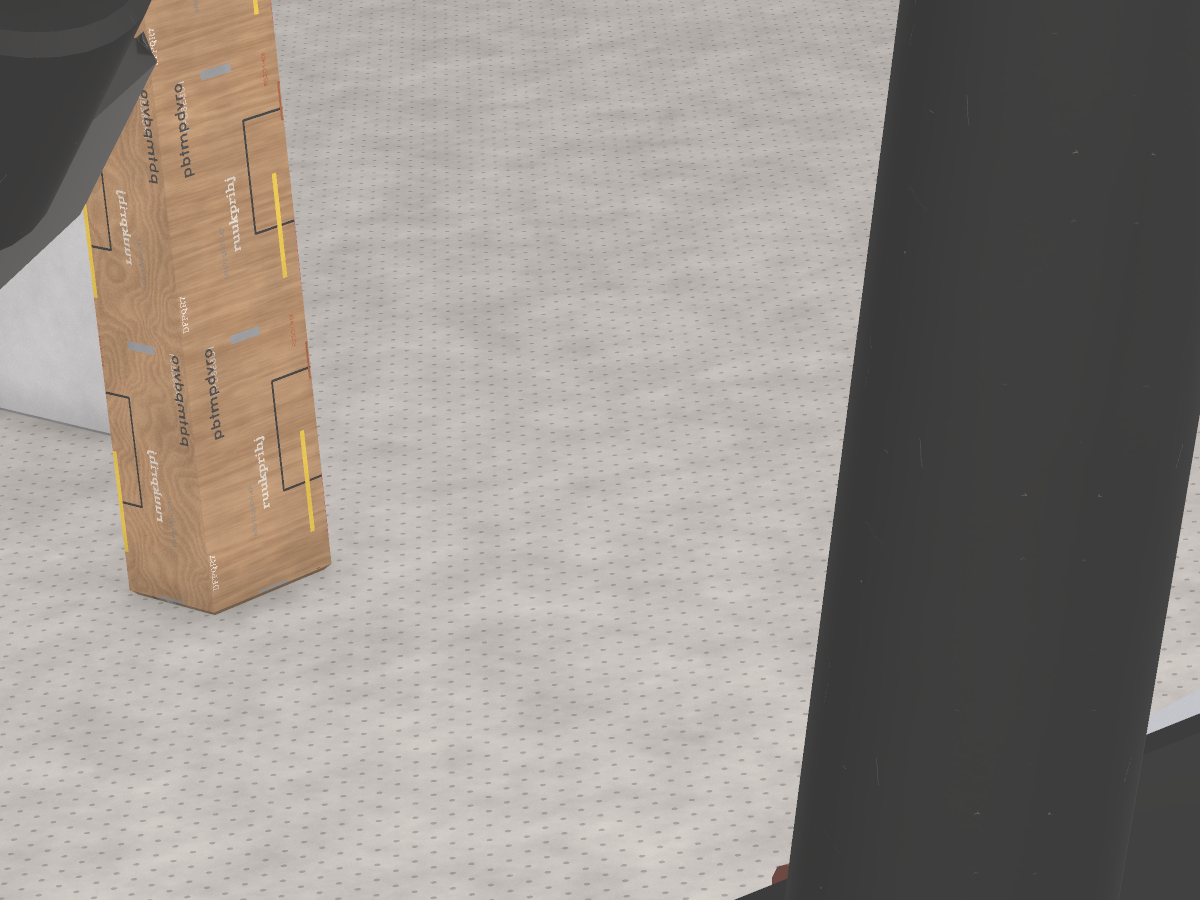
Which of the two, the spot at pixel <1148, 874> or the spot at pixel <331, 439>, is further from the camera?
That would be the spot at pixel <331, 439>.

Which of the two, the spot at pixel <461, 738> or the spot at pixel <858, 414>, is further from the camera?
That would be the spot at pixel <461, 738>.

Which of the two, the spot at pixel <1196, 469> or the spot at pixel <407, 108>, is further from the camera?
That would be the spot at pixel <407, 108>.

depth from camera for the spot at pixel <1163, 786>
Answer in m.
Close to 1.03 m.

